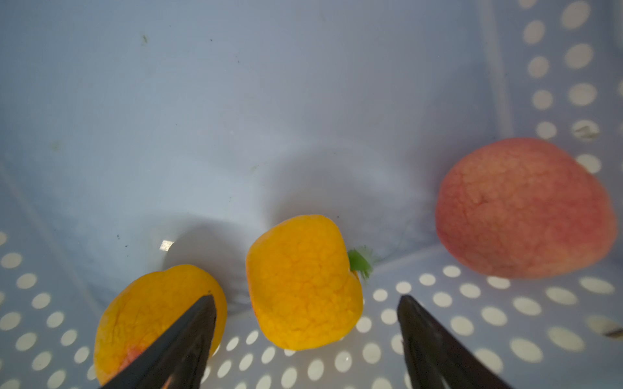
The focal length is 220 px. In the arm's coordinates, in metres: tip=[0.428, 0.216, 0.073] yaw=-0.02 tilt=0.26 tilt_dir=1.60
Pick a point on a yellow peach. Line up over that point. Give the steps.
Yellow peach: at (303, 279)
Where the gripper would land: (305, 310)
Offset right in the picture ≈ -0.001 m
Offset up in the picture ≈ 0.011 m
Picture right, in the arm's axes = (cos(yaw), sin(yaw)) = (cos(-0.02), sin(-0.02)) = (1.000, -0.020)
Picture up, in the arm's axes = (-sin(yaw), cos(yaw)) = (0.020, 1.000)
Move = offset right * picture right + offset up * picture up = -0.001 * (1.000, -0.020) + 0.011 * (0.020, 1.000) = (-0.001, 0.011) m
Goal = tip + move = (0.428, 0.216) + (-0.001, 0.011) = (0.427, 0.227) m
Length of the move = sqrt((-0.001)^2 + 0.011^2) = 0.011 m
Lined up before moving (within 0.02 m)? 0.011 < 0.02, so yes
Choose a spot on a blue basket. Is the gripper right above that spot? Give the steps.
Blue basket: at (236, 100)
Where the gripper would land: (305, 310)
Offset right in the picture ≈ -0.042 m
Offset up in the picture ≈ 0.087 m
Picture right, in the arm's axes = (cos(yaw), sin(yaw)) = (cos(-0.02), sin(-0.02)) = (1.000, -0.020)
Picture up, in the arm's axes = (-sin(yaw), cos(yaw)) = (0.020, 1.000)
Move = offset right * picture right + offset up * picture up = -0.042 * (1.000, -0.020) + 0.087 * (0.020, 1.000) = (-0.040, 0.088) m
Goal = tip + move = (0.428, 0.216) + (-0.040, 0.088) = (0.388, 0.304) m
Length of the move = sqrt((-0.040)^2 + 0.088^2) = 0.097 m
Lined up (within 0.02 m)? 0.097 >= 0.02, so no
